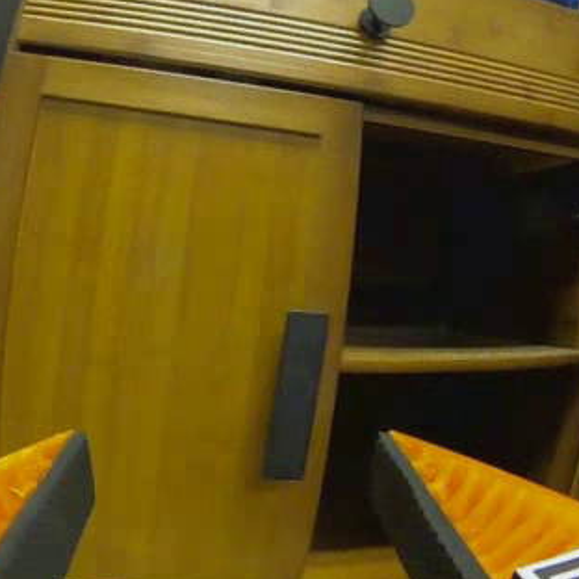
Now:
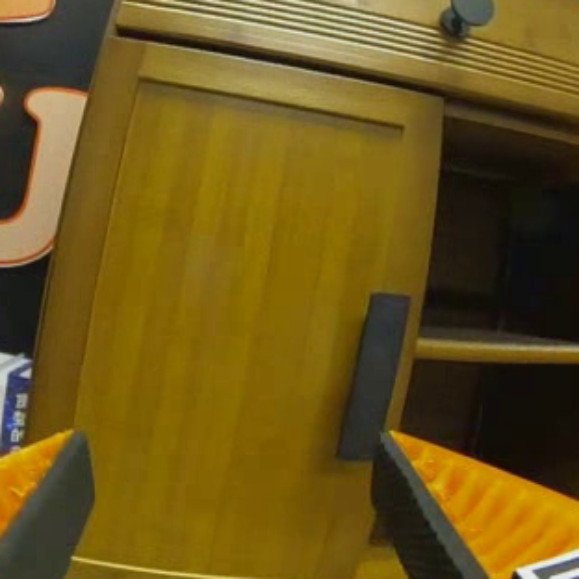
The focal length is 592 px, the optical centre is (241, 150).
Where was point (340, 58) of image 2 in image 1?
[252, 66]
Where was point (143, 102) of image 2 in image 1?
[47, 121]
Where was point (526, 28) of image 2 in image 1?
[451, 26]
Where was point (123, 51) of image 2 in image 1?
[25, 67]
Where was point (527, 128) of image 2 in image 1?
[453, 131]
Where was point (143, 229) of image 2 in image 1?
[52, 251]
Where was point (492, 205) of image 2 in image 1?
[427, 200]
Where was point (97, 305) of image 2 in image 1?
[10, 331]
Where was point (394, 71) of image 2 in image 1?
[309, 77]
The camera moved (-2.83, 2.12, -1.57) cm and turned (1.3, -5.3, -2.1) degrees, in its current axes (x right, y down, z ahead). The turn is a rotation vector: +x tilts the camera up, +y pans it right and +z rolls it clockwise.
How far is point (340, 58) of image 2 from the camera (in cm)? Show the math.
Match in image 1: (252, 66)
Lens distortion: too large to triangulate
Depth by eye ≈ 46.6 cm
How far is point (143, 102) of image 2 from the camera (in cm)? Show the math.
Match in image 1: (47, 121)
Lens distortion: too large to triangulate
Depth by eye ≈ 44.1 cm
